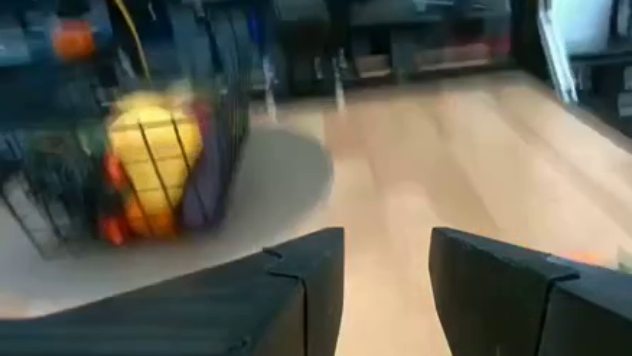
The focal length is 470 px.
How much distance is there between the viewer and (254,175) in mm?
585

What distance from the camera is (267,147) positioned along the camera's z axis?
0.656 m

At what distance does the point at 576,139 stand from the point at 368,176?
27.8 cm

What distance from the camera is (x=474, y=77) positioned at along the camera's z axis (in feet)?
2.778

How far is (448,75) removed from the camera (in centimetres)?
84.0

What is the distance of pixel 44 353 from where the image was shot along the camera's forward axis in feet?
0.127

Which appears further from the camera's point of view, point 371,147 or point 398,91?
point 398,91

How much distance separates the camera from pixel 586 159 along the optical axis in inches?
20.65

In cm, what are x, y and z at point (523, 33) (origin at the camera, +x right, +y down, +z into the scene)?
(35.6, -24.8, 77.1)

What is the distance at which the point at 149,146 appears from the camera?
0.420m

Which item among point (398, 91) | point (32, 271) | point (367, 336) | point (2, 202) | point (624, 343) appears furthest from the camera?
point (398, 91)

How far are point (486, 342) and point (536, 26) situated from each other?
2.623 ft

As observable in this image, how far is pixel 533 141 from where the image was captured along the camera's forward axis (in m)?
0.581

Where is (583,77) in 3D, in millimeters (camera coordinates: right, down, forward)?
(474, -179, 787)

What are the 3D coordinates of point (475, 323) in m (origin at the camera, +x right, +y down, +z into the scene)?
(0.029, 0.027, 0.084)

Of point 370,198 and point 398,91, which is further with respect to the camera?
point 398,91

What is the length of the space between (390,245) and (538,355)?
362 mm

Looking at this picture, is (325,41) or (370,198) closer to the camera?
(370,198)

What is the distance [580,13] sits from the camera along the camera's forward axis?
11.055 feet

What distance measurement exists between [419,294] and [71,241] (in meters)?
0.355

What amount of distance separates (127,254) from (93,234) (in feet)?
0.165

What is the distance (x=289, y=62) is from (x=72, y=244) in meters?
0.396

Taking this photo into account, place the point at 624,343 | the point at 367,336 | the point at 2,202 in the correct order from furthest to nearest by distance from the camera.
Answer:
the point at 2,202, the point at 367,336, the point at 624,343
